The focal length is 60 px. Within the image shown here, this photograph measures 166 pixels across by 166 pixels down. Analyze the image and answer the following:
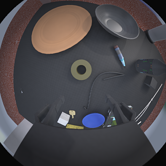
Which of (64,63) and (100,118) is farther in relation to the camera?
(100,118)

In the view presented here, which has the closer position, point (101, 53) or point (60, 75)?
point (101, 53)

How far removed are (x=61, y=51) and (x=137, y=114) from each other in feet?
1.747

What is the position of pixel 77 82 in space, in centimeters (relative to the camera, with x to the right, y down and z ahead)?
(-1.9, -0.3, 22.8)

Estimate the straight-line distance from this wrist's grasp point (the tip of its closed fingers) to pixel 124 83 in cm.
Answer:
19.1

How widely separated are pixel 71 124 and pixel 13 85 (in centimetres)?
224.0

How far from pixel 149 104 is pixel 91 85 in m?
0.464

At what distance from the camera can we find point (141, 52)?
0.182m

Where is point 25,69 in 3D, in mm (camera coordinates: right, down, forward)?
(-291, -67, 221)

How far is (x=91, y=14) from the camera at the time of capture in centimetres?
15.2

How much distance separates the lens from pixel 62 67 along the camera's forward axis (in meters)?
0.216

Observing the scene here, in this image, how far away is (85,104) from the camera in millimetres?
250

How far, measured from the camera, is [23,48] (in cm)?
19.1

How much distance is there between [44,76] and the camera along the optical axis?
0.742 feet

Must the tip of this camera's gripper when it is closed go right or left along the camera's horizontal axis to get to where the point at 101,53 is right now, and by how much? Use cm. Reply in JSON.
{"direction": "right", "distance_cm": 6.0}

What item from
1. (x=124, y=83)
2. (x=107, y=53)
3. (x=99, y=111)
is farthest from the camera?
(x=99, y=111)

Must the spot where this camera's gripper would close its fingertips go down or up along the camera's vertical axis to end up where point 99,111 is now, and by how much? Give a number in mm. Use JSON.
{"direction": "down", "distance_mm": 95}

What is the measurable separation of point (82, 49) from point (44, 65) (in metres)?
0.163

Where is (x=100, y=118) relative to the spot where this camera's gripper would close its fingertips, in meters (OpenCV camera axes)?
(0.078, 0.132, 0.117)

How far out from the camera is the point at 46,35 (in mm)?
178

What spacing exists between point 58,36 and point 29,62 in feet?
0.586

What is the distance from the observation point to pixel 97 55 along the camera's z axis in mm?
202

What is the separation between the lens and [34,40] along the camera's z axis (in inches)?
6.76

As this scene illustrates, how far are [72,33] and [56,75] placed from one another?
6.62 inches

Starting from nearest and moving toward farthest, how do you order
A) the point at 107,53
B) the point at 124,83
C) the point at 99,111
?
the point at 107,53, the point at 124,83, the point at 99,111

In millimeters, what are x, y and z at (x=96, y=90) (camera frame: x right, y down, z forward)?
(52, 28, 233)
